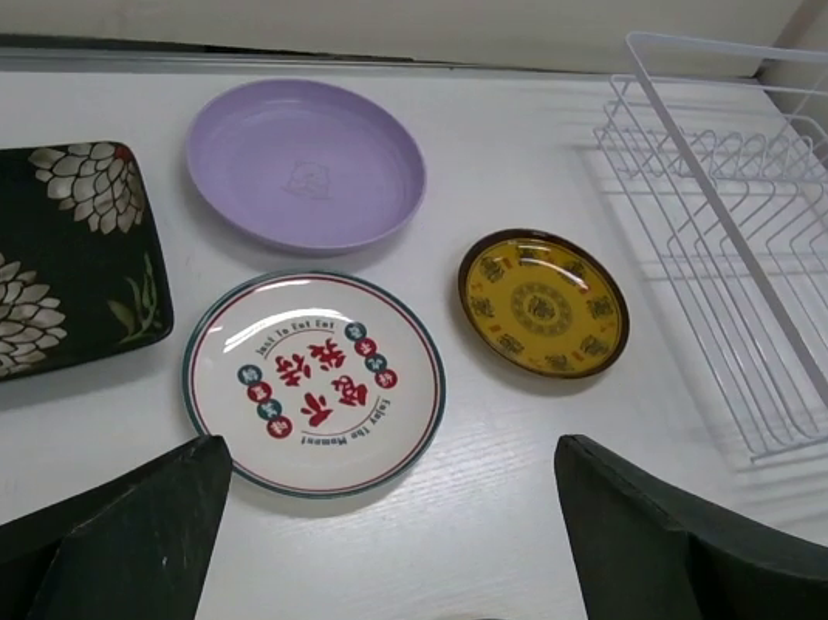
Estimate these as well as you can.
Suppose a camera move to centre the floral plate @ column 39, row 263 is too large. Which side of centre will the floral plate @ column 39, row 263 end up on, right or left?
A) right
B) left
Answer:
A
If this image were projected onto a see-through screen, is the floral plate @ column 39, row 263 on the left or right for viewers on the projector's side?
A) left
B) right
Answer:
A
